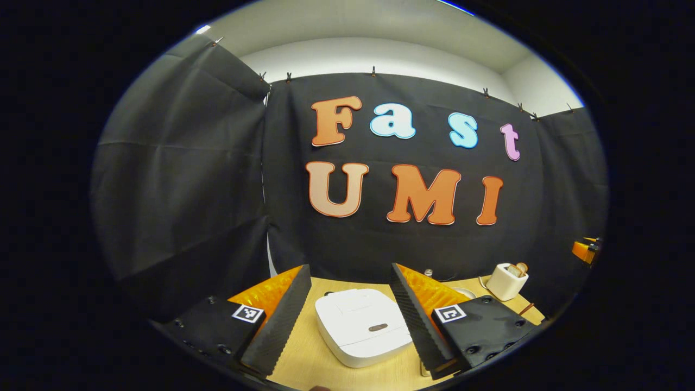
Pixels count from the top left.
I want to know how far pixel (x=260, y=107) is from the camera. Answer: approximately 33.0 in
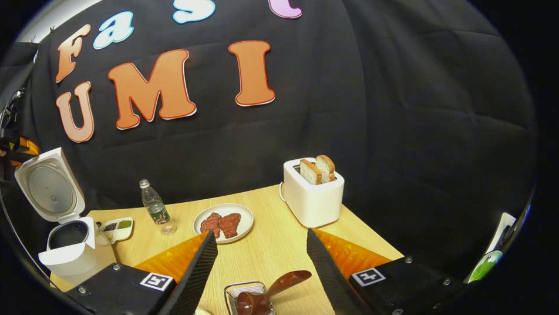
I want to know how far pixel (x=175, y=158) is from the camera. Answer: approximately 25.8 in
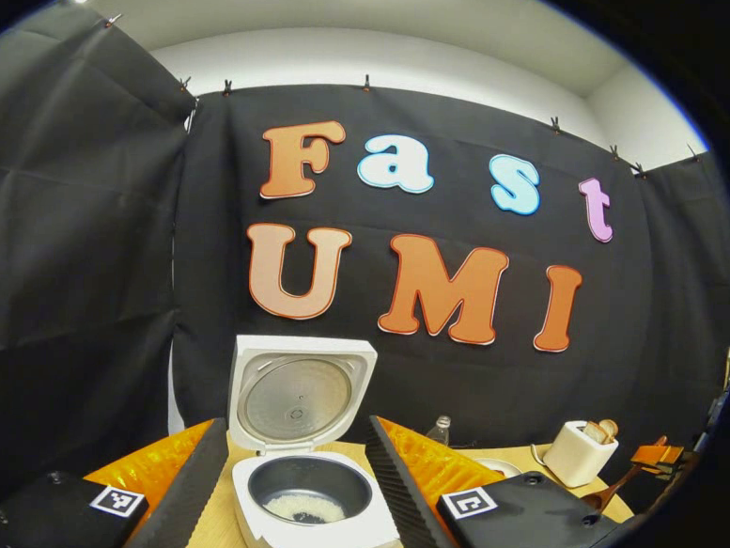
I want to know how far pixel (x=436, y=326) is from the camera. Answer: approximately 32.3 in
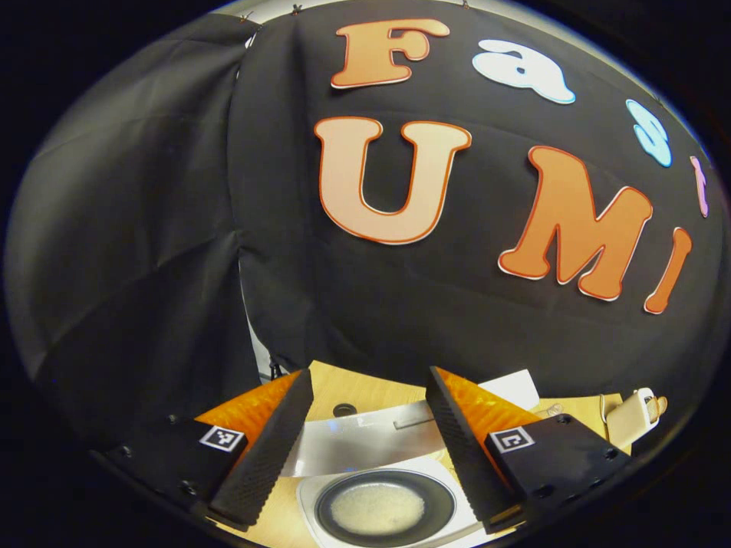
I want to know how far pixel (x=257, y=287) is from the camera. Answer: approximately 28.4 in
